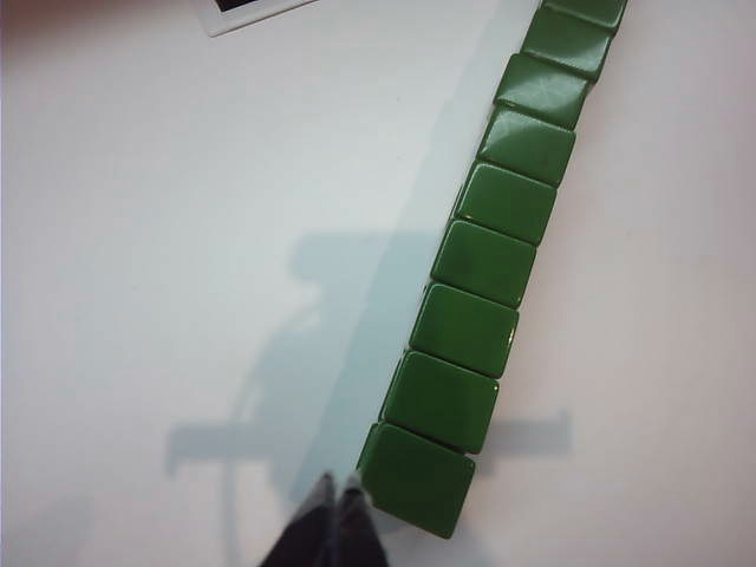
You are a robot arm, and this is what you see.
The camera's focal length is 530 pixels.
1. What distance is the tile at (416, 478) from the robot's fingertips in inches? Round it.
~5 in
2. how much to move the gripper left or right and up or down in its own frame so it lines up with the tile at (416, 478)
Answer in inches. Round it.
right 1 in, down 4 in
